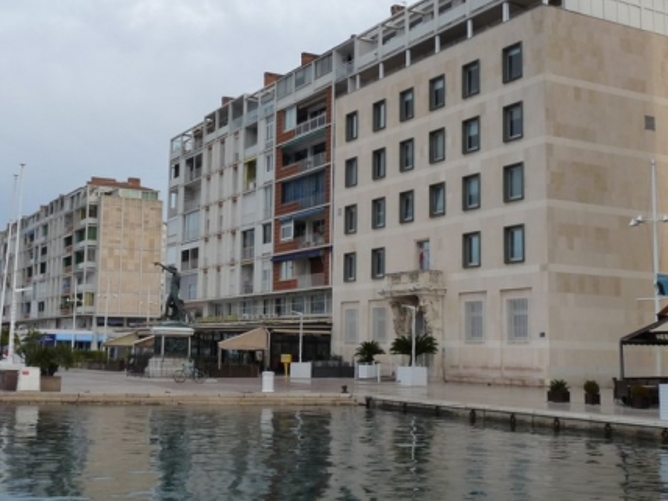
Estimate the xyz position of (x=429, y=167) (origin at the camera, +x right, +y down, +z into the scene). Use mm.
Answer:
(5457, -4720, 54719)

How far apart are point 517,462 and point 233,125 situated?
62.4 metres

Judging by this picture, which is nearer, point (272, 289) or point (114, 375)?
point (114, 375)

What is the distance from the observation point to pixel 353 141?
61902mm

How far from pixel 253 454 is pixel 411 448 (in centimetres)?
390

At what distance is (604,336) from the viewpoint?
4746 centimetres

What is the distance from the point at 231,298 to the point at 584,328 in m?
35.4

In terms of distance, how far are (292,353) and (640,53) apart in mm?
29339

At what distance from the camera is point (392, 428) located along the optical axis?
2669 centimetres

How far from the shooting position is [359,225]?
60.2m

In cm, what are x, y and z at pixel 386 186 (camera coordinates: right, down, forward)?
(317, -390, 5832)

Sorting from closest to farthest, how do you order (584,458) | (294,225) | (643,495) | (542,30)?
(643,495) < (584,458) < (542,30) < (294,225)

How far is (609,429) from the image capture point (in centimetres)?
2506

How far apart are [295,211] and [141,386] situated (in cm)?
3027

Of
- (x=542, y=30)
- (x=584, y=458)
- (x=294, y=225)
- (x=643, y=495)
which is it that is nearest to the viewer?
(x=643, y=495)

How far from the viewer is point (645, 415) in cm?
2641

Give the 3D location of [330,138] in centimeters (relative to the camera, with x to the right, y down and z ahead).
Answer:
(-27, -767, 6525)

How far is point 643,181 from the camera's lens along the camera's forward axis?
50.0 meters

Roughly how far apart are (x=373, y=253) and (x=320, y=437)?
118ft

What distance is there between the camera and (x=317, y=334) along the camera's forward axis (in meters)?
64.0

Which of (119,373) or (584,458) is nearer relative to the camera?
(584,458)

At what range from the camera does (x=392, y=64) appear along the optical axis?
198 feet

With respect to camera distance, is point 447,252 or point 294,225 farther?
point 294,225
